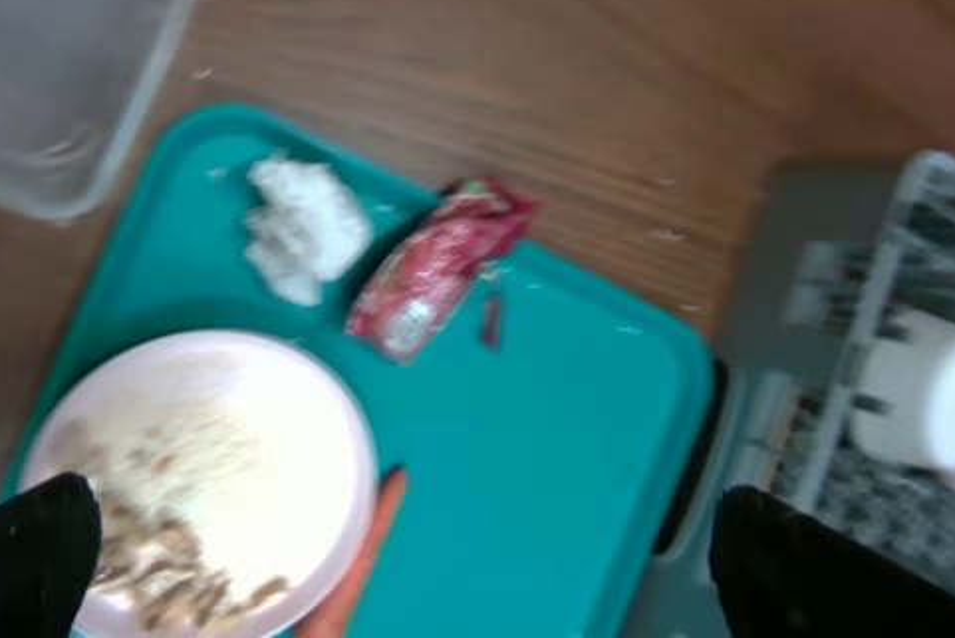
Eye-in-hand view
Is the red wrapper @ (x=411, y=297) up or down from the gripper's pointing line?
down
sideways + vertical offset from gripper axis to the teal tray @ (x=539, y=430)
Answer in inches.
3.6 inches right, then 8.4 inches down
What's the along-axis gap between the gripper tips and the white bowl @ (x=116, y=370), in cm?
21.0 centimeters
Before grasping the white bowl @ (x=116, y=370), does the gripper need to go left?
yes
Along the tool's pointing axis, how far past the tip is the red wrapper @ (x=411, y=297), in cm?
27.0 centimeters
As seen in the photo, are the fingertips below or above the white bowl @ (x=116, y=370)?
below
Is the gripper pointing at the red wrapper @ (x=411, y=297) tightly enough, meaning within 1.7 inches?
no
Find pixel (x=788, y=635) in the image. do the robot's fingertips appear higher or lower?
higher
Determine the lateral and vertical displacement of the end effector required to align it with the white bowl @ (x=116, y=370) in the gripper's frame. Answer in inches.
6.0 inches left, then 4.6 inches down
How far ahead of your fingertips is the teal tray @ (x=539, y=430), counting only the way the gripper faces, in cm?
28.3 centimeters
